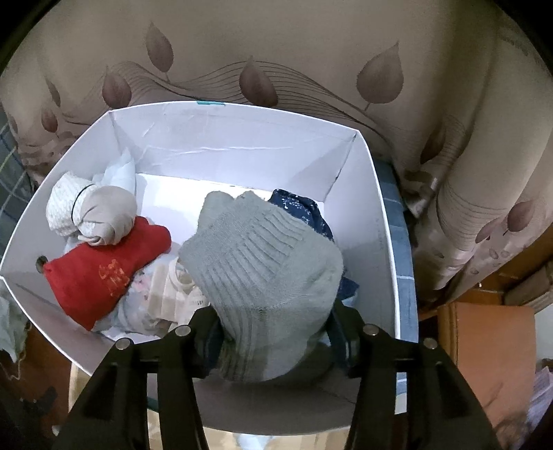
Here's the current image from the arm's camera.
[request] How much more remote from the camera is the red garment at (x=103, y=273) than the grey-green knitted garment at (x=270, y=277)?
(a) 22 mm
(b) 87 mm
(c) 35 mm
(d) 55 mm
[reply] c
[request] Does pixel (x=110, y=174) sit beyond the 300 mm mark from the camera?
(a) Yes
(b) No
[reply] b
[request] Find the depth of pixel (x=169, y=226).
(a) 120 mm
(b) 36 mm
(c) 65 mm
(d) 219 mm
[reply] d
[request] What distance separates the dark blue patterned cloth at (x=300, y=207) from the red garment at (x=103, y=273)?
(a) 158 mm
(b) 342 mm
[reply] a
[request] Is it the case that the dark blue patterned cloth at (x=300, y=207) lies farther from the camera than pixel (x=136, y=99)?
(a) Yes
(b) No
[reply] b
[request] Can you tell how far pixel (x=121, y=263) is from the camera?
(a) 205 mm
(b) 137 mm
[reply] b
